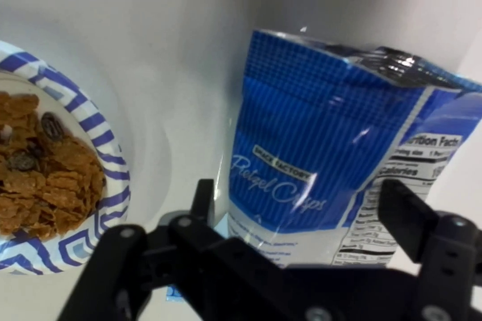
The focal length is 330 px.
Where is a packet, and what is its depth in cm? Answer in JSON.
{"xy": [358, 117], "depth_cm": 13.2}
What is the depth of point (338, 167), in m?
0.145
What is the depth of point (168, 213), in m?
0.223
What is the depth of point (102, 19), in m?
0.181
